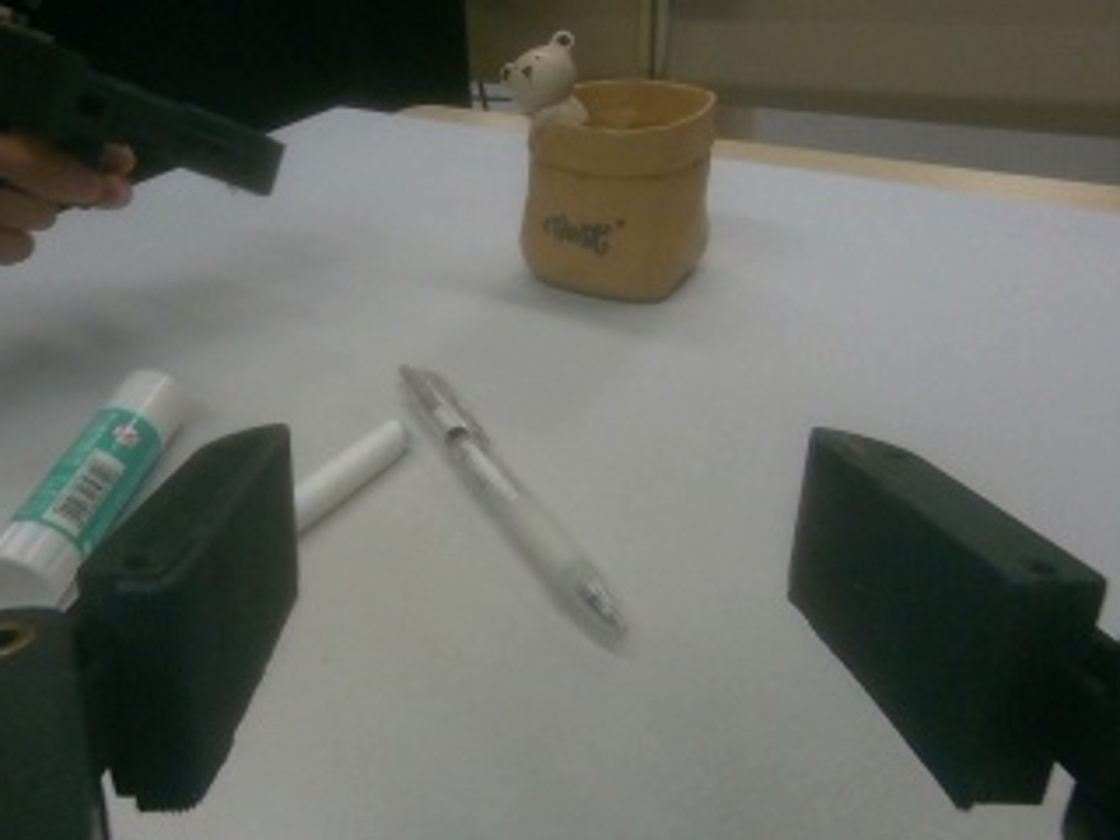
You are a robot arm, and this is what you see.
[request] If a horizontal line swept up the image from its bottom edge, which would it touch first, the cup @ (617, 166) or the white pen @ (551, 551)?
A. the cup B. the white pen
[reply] B. the white pen
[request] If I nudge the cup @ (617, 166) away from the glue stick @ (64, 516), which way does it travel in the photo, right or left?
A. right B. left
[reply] A. right
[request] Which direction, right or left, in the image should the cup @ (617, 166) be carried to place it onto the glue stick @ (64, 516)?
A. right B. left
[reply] B. left
